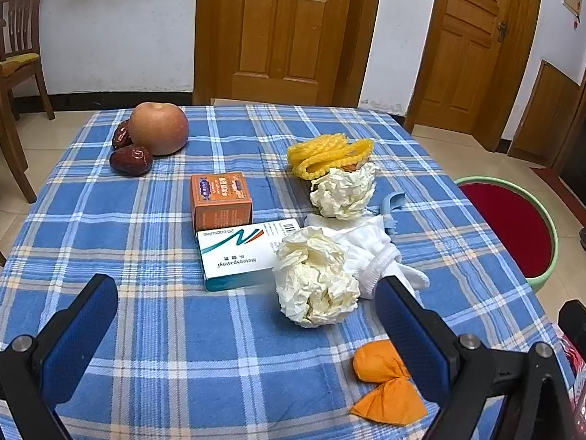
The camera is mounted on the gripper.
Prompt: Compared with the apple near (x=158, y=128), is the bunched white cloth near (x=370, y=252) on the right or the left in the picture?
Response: right

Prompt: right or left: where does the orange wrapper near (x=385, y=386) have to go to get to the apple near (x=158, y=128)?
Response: left

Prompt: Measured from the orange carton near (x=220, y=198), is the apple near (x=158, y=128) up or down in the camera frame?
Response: up

